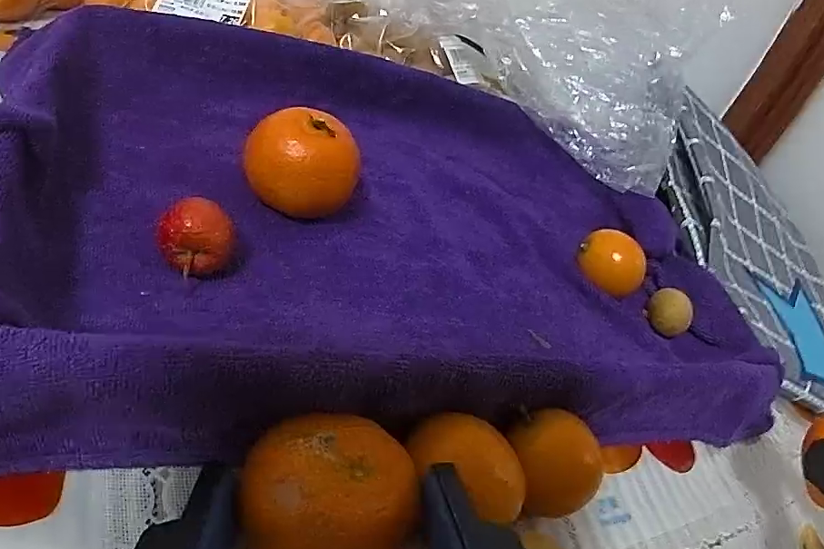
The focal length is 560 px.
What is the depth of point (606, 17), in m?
0.30
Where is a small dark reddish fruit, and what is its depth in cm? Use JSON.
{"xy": [193, 232], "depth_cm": 15.7}
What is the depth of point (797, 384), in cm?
26.4
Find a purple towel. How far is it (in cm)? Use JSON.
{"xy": [56, 347], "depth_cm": 9.8}
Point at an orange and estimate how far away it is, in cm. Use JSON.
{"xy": [329, 485], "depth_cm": 10.7}
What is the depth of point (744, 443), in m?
0.23
